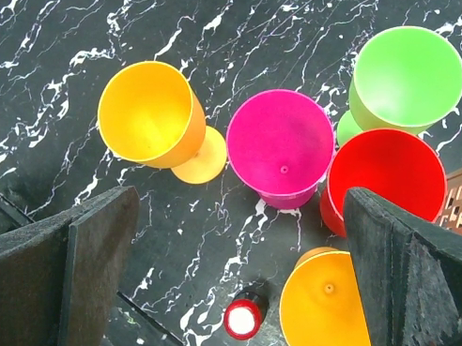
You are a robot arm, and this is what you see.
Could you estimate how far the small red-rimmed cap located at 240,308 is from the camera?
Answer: Depth: 0.339 m.
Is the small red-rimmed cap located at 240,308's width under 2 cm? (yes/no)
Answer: No.
